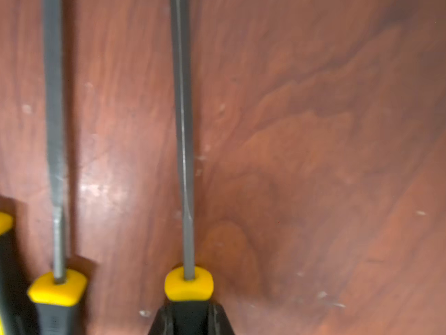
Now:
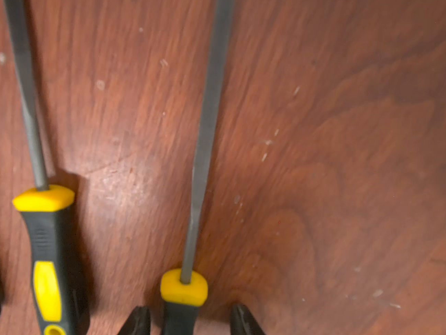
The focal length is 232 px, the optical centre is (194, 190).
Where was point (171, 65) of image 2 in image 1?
[96, 87]
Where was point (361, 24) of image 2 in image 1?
[276, 43]
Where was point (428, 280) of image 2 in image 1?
[366, 278]
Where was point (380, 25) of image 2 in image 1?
[294, 44]
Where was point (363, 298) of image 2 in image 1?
[309, 300]
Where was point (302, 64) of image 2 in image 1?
[224, 82]
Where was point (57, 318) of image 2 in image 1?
out of view
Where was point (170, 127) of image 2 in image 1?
[102, 148]
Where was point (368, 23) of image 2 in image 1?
[282, 42]
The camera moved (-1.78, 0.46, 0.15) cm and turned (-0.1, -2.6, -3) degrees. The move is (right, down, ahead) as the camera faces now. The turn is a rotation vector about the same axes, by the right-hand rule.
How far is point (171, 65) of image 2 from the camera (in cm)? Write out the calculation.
Same point in image 1: (96, 87)
Lens distortion: small, but non-square pixels can throw off triangulation
Depth by eye ≈ 6.9 cm
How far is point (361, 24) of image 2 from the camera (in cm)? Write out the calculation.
Same point in image 1: (276, 43)
Lens distortion: small, but non-square pixels can throw off triangulation
Depth by eye ≈ 6.4 cm
